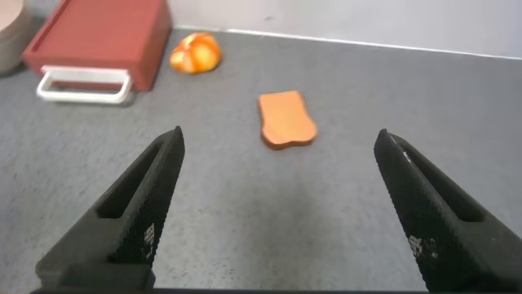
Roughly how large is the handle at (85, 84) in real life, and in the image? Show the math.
Actual size ≈ 15.5 cm
Edge pixels: (40, 83), (131, 87)
Size in pixels = sqrt((131 - 40)^2 + (87 - 83)^2) = 91 px
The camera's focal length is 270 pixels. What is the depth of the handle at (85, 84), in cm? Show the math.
Depth = focal length * actual size / size in pixels = 270 * 15.5 / 91 = 46.0 cm
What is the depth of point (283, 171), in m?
0.44
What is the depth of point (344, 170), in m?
0.45
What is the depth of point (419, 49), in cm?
62.1
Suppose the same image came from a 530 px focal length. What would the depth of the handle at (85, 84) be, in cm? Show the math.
Depth = focal length * actual size / size in pixels = 530 * 15.5 / 91 = 90.3 cm
